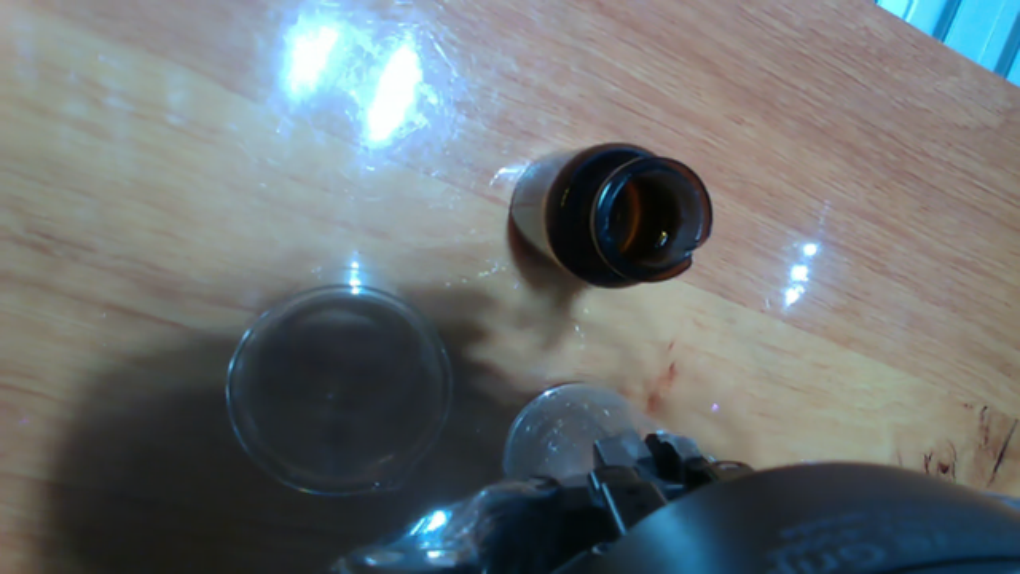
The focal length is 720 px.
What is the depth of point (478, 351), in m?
0.34
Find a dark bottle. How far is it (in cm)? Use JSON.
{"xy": [611, 208], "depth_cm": 23.8}
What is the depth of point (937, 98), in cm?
37.8
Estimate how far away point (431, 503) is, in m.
0.34
